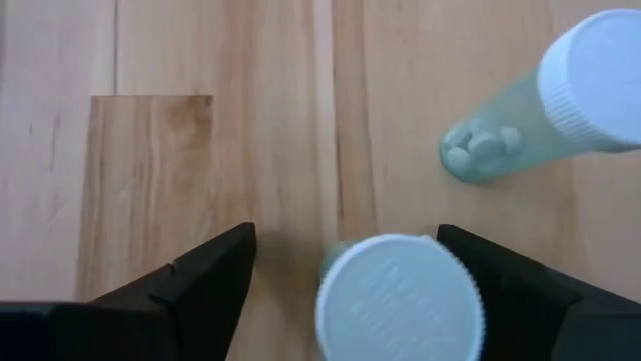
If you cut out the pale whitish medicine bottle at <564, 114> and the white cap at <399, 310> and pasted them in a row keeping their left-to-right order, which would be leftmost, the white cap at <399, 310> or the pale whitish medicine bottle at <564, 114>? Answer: the white cap
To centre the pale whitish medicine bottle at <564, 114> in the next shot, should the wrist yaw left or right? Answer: right
